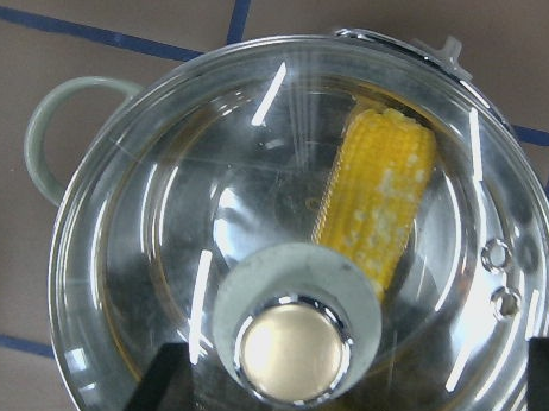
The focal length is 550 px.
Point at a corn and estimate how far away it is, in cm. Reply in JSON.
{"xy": [385, 160], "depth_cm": 29.0}
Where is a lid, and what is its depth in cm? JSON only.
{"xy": [200, 204], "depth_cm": 33.9}
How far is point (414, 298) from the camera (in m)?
0.339
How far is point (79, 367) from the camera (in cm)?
26.4
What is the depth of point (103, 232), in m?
0.277
